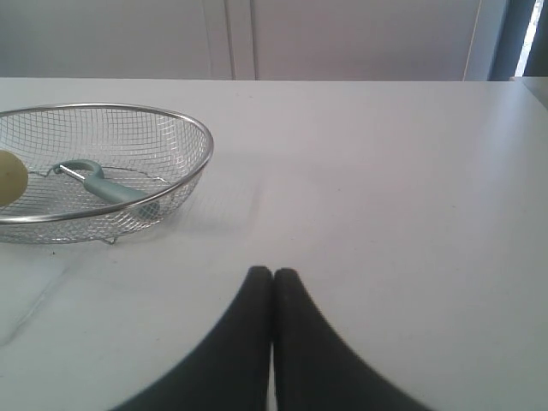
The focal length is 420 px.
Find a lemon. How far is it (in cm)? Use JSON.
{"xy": [14, 177], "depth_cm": 41.1}
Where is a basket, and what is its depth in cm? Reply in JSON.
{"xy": [155, 151], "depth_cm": 48.7}
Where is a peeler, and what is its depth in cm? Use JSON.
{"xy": [115, 193], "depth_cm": 41.1}
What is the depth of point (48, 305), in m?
0.328
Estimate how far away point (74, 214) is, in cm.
32.1
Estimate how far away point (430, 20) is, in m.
0.956
